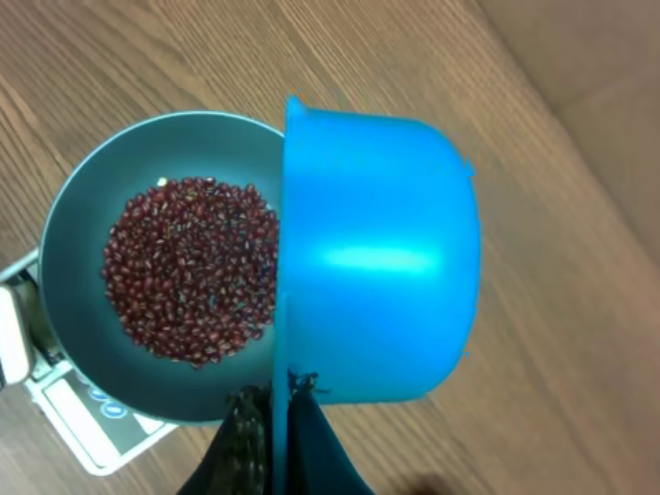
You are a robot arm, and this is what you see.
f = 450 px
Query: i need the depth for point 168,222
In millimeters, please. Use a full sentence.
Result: In this image, the depth of point 168,222 is roughly 273 millimeters.
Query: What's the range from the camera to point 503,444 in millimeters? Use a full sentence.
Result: Along the camera's viewing axis, point 503,444 is 386 millimeters out.
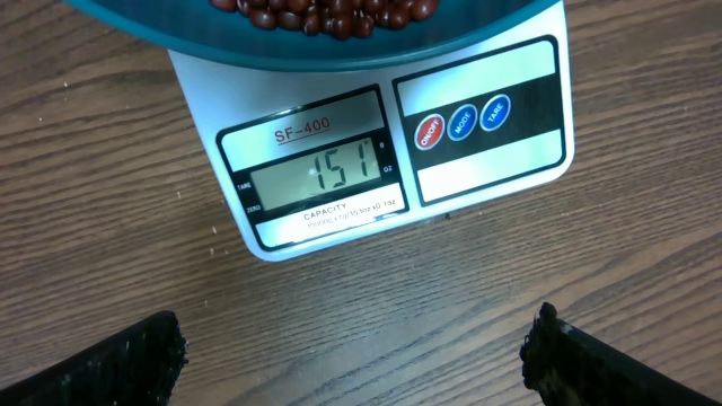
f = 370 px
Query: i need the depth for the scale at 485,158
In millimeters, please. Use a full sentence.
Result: In this image, the depth of the scale at 485,158 is roughly 160 millimeters.
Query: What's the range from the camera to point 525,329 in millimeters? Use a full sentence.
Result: Along the camera's viewing axis, point 525,329 is 198 millimeters out.
